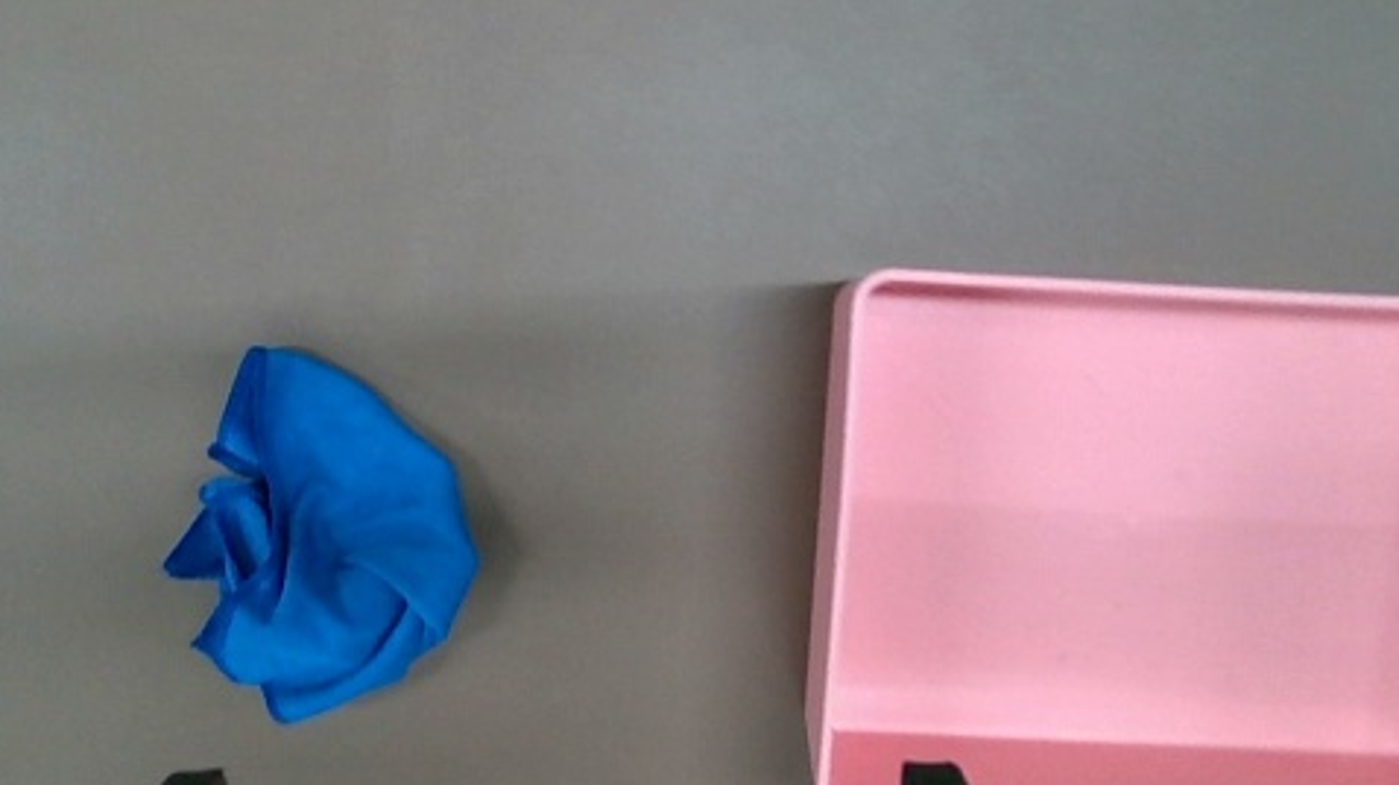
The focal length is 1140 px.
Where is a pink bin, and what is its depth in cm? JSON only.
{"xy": [1204, 566], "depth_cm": 54.5}
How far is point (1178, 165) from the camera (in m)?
0.523
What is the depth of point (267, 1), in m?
0.518
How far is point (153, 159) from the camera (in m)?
0.529
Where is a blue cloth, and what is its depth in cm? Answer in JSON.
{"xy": [338, 552], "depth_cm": 52.6}
